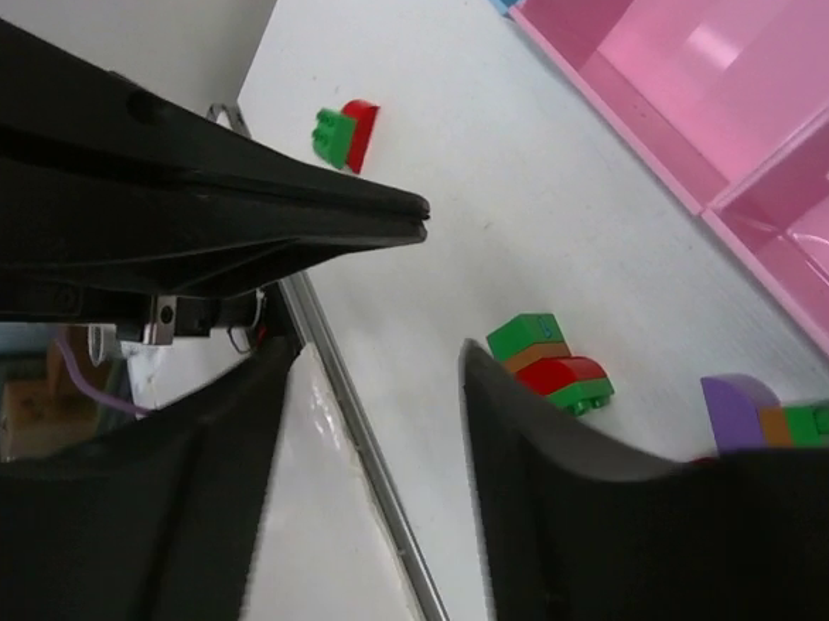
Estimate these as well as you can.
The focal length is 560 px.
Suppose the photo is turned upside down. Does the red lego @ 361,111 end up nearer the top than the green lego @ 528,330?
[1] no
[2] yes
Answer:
[1]
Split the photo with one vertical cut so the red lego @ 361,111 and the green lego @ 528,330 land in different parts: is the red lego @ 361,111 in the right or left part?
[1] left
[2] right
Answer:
[1]
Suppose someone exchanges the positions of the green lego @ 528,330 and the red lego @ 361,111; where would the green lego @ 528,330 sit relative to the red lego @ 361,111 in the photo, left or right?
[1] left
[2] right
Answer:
[1]
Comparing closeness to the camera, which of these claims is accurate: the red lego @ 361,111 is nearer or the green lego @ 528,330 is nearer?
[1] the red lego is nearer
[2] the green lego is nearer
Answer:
[2]
